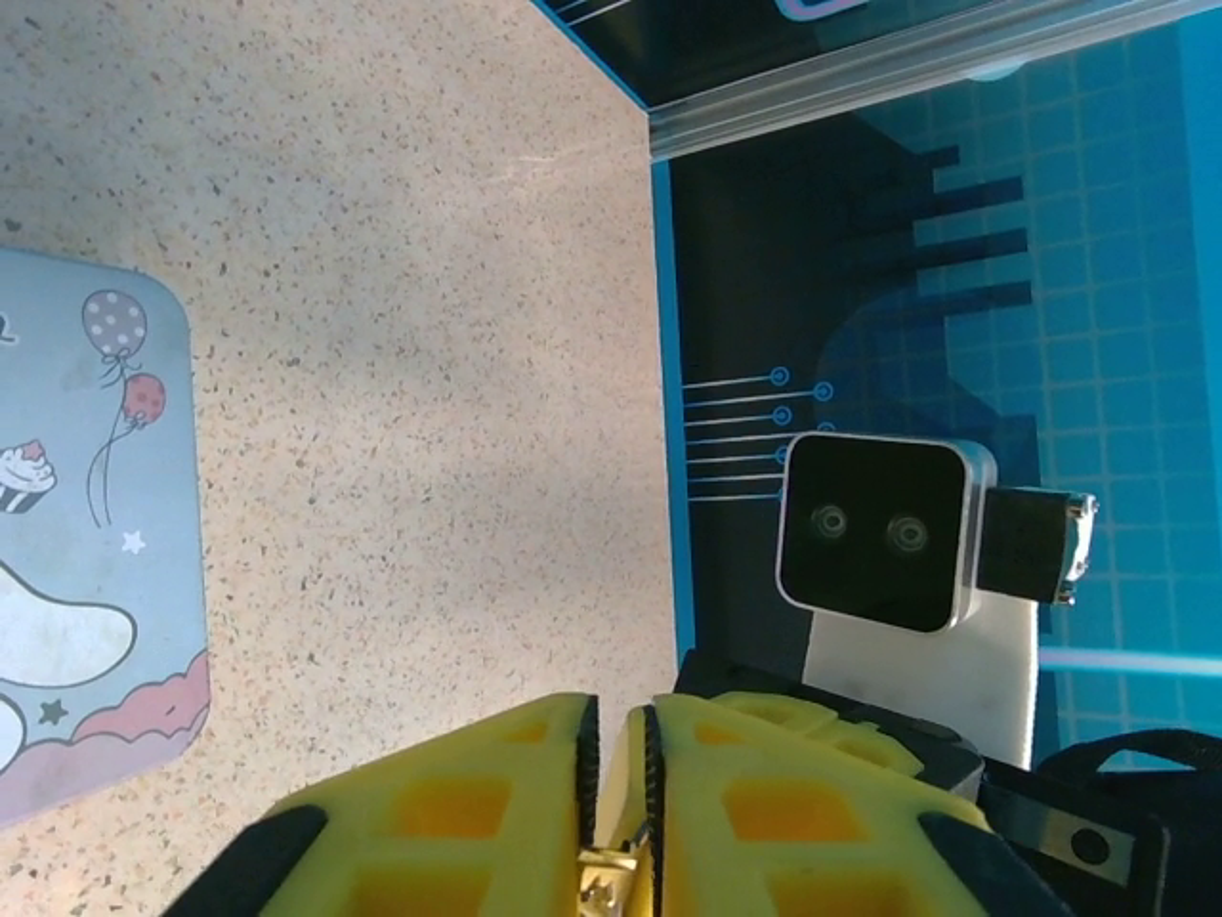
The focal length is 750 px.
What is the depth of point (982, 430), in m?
0.612
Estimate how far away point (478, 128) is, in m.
0.455
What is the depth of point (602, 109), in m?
0.610
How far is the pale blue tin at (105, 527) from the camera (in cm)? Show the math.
Actual size ≈ 12.8 cm
Endpoints: (105, 266), (105, 786)
Size in the image = 786 - 266 = 520 px
Distance = focal length × actual size / size in the image = 750 × 12.8 / 520 = 18.5 cm
